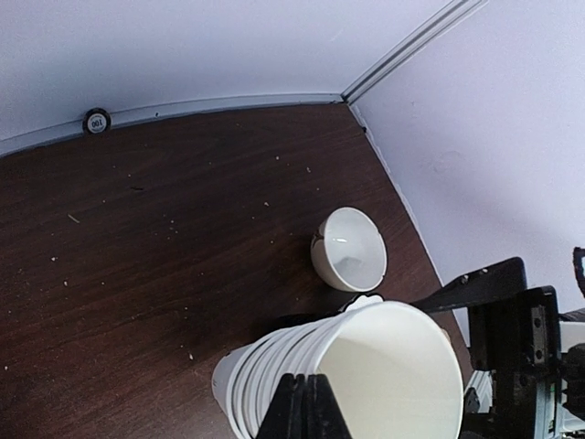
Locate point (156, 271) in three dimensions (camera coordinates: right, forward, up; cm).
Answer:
(-15.6, 30.7, -4.6)

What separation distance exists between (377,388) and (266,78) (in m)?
0.480

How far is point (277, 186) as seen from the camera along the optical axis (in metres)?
0.447

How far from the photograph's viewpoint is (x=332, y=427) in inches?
2.45

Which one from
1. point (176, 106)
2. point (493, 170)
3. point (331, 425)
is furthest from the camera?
point (493, 170)

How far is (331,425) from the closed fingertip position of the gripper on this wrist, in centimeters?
3.1

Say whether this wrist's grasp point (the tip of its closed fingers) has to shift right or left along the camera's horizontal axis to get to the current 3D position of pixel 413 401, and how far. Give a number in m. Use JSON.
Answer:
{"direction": "right", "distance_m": 0.056}

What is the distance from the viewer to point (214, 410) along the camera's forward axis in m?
0.286

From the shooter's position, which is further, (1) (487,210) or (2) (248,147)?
(1) (487,210)

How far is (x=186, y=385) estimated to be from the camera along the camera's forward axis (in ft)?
0.921

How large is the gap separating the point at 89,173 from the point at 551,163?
73.6 centimetres

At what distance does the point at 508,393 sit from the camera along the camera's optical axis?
0.479 feet

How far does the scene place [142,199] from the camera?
12.67 inches

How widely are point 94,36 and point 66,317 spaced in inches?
11.06

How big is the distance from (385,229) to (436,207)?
0.579 feet

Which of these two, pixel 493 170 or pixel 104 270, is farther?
pixel 493 170

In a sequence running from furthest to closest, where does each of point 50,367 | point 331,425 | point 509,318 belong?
point 50,367, point 509,318, point 331,425

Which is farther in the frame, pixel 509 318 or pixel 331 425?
pixel 509 318

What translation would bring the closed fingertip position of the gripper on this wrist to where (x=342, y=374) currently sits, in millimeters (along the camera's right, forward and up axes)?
(24, 75, -34)

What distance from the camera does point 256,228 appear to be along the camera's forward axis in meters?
0.401

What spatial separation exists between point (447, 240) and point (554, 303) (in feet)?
1.795

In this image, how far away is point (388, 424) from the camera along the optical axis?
0.135 meters

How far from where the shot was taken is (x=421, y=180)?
2.143 ft

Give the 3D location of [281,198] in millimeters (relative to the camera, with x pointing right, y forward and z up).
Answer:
(-27, 444, 45)

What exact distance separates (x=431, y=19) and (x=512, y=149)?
303mm

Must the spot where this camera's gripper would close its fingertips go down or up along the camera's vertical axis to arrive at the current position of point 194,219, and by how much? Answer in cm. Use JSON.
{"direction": "up", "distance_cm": 6.4}

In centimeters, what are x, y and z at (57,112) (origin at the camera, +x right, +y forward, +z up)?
(-29.6, 27.4, 14.0)
